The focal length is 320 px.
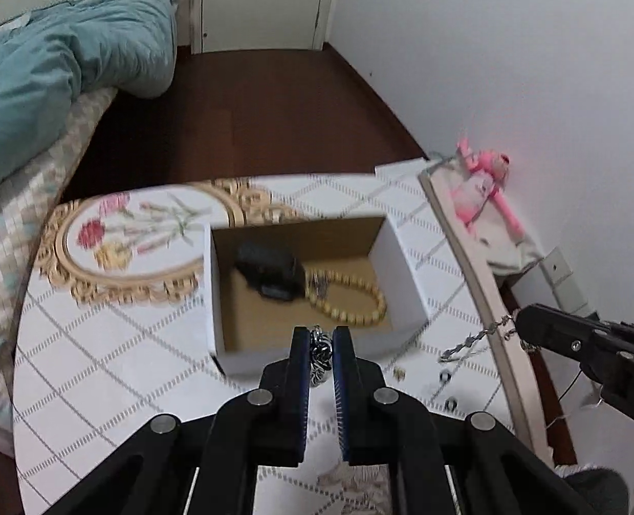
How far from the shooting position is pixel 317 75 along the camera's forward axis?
163.0cm

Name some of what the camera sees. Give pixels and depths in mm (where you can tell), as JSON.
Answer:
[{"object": "black watch", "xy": [273, 272], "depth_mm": 282}, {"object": "teal duvet", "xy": [25, 95]}, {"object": "white patterned tablecloth", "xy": [112, 366], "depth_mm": 243}, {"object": "thick silver chain bracelet", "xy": [320, 356]}, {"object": "beige bead bracelet", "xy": [357, 302]}, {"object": "open white cardboard box", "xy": [398, 259], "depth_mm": 293}]

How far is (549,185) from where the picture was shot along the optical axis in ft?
2.089

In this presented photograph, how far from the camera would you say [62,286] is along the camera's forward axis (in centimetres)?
27.5

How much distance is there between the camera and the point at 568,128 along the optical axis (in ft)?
1.745

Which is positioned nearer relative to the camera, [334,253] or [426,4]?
[334,253]

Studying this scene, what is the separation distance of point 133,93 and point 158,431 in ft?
3.494

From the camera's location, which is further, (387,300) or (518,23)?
(518,23)

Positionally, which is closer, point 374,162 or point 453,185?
point 453,185

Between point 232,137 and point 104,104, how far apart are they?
0.622 m

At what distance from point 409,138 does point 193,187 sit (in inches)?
43.30

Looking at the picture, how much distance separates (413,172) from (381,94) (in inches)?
31.70

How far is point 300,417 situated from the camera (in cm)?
7.0

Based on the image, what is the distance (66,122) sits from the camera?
0.436 m

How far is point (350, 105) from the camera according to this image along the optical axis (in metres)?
1.450

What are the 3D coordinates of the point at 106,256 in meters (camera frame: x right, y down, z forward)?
(-0.246, 0.000, 0.309)

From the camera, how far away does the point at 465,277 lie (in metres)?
0.370

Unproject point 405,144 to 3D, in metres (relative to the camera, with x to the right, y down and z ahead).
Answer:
(0.383, -0.488, 1.265)
